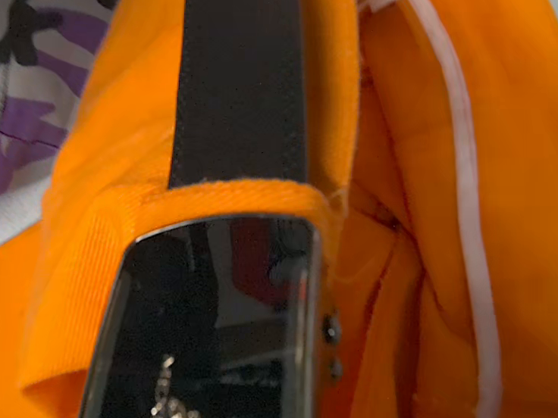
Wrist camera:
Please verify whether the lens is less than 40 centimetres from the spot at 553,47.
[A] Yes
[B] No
[A] Yes
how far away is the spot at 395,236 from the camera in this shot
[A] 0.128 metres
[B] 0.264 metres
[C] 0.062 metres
[B] 0.264 metres
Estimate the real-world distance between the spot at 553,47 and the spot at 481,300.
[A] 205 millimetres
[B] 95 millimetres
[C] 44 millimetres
[B] 95 millimetres
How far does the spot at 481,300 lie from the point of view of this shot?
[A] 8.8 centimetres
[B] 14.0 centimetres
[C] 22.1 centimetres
[C] 22.1 centimetres
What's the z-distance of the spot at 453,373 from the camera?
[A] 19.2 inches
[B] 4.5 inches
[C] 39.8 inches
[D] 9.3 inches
[D] 9.3 inches
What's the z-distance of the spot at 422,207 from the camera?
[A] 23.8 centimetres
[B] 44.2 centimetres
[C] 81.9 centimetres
[A] 23.8 centimetres
